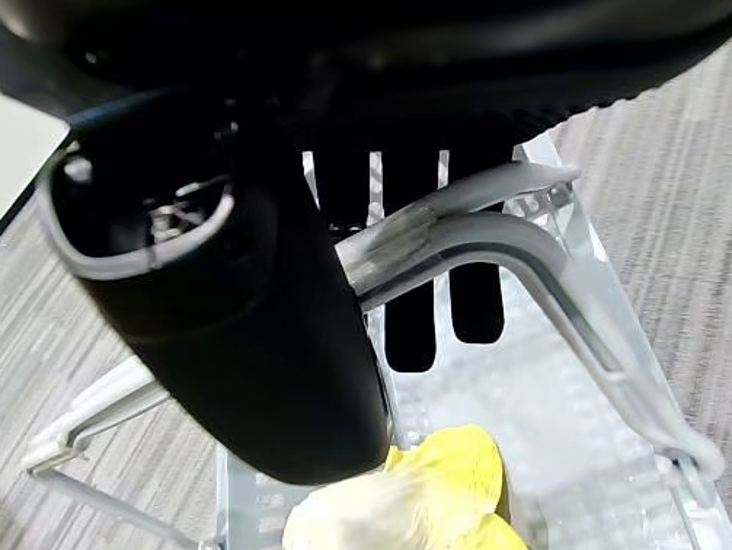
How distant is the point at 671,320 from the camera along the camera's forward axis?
0.595 meters

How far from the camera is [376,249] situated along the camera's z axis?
84 mm

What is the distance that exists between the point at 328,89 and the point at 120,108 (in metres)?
0.025

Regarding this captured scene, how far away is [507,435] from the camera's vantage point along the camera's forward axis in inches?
13.24

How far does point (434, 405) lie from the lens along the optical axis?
369 mm

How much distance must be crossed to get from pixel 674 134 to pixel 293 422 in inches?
34.76

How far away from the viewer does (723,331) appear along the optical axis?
557mm

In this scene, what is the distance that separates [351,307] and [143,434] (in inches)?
46.58

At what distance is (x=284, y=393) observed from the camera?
0.205ft

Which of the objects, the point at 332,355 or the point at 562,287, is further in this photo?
the point at 562,287

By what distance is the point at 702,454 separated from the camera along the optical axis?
0.151 m

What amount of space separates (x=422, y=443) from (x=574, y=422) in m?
0.121

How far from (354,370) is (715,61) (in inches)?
39.11

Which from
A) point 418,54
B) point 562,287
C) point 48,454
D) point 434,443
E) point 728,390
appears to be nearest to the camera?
point 418,54

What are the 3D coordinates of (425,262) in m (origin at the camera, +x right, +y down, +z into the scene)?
(0.012, -0.002, 0.085)

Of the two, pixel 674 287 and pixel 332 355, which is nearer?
pixel 332 355

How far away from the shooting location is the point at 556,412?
341 millimetres

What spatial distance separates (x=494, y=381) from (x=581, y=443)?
0.261ft

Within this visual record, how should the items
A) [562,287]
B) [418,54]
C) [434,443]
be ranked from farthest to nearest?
1. [434,443]
2. [562,287]
3. [418,54]

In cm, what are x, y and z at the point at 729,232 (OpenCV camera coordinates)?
(51.4, -6.1, 61.2)

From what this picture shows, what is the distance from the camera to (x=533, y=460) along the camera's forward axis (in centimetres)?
33.9

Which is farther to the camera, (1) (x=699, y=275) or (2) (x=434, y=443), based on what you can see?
(1) (x=699, y=275)

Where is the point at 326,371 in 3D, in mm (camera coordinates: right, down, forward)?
(-6, 14, 64)
